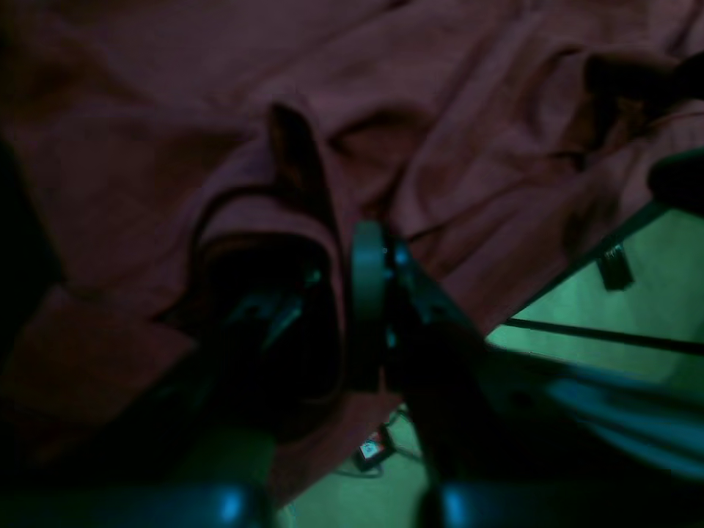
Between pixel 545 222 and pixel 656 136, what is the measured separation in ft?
0.38

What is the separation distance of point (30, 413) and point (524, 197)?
0.782ft

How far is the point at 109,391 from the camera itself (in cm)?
13.4

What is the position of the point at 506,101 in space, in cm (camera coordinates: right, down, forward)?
(8.5, -9.0, 22.1)

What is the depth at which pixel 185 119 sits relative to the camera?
0.16m

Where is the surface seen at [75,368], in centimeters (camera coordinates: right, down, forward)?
(-9.4, 3.6, 13.4)

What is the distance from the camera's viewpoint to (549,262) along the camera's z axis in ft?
0.72

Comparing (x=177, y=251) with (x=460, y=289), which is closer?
(x=177, y=251)

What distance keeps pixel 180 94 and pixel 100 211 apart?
58 millimetres

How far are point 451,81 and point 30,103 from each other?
0.18 metres

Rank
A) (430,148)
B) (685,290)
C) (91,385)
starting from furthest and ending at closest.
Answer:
1. (685,290)
2. (430,148)
3. (91,385)

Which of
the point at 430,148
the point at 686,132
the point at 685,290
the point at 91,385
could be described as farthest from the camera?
the point at 685,290

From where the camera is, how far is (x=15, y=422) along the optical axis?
13.4 cm

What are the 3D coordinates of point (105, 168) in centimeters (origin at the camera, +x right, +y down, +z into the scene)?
(-9.1, -3.5, 14.7)

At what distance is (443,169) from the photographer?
7.81 inches

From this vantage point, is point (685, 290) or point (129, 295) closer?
point (129, 295)

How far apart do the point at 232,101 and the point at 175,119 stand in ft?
0.09

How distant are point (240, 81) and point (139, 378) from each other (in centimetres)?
12.7

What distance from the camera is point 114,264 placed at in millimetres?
142

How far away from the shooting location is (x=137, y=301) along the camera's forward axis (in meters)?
0.14

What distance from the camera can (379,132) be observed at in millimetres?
188

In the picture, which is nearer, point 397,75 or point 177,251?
point 177,251

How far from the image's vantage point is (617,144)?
0.24 metres
